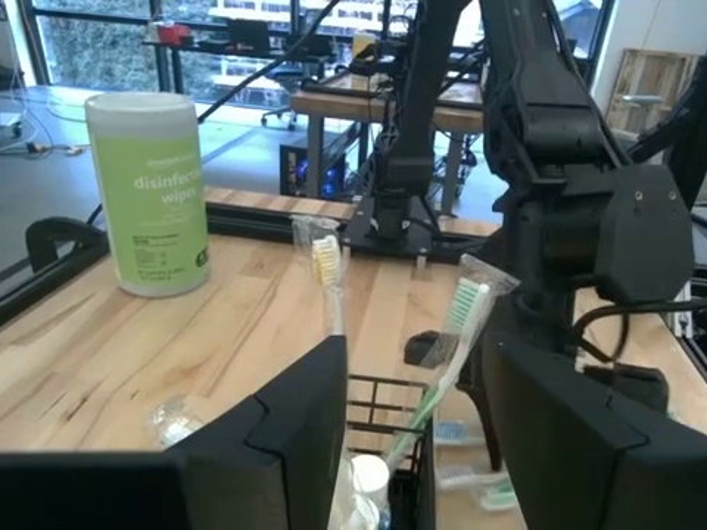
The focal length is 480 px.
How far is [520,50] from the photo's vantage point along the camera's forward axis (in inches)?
13.17

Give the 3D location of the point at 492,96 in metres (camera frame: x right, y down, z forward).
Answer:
(0.102, -0.124, 0.346)

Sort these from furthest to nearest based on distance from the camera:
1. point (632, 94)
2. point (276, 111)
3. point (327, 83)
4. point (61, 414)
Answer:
1. point (276, 111)
2. point (632, 94)
3. point (327, 83)
4. point (61, 414)

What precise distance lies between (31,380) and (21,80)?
4.964 m

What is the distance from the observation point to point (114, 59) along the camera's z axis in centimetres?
456.8

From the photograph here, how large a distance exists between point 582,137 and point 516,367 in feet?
0.922

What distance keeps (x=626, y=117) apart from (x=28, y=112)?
5.058 metres

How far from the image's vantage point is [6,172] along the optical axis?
3367mm

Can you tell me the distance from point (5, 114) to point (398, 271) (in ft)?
15.487

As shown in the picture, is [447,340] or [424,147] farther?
[424,147]

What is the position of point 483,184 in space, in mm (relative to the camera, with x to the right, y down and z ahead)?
(927, -570, 3350)

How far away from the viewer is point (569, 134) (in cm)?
31.1

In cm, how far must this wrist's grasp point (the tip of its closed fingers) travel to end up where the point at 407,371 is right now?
37.4

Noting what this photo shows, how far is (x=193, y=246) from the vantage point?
56.2 centimetres

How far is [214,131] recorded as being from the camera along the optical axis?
13.955ft

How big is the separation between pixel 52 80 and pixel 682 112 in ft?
18.539

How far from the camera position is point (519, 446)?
8.5cm

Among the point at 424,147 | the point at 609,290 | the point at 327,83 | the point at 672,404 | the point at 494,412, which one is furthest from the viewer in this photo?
the point at 327,83

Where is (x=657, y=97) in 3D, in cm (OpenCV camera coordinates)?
(237.5, -130.7, 359.0)

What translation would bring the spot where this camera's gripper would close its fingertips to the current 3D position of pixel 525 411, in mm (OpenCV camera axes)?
(15, 6, -27)

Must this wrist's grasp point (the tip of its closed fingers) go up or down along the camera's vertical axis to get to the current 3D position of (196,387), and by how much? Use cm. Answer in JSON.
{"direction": "down", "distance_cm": 9.1}

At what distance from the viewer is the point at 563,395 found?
7.2cm

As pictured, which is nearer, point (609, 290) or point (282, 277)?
point (609, 290)

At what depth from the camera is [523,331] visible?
29.5 centimetres

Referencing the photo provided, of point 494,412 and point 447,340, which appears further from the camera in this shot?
point 447,340

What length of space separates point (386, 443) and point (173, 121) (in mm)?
373

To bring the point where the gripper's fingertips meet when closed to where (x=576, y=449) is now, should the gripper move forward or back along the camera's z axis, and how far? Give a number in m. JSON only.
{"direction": "back", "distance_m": 0.043}
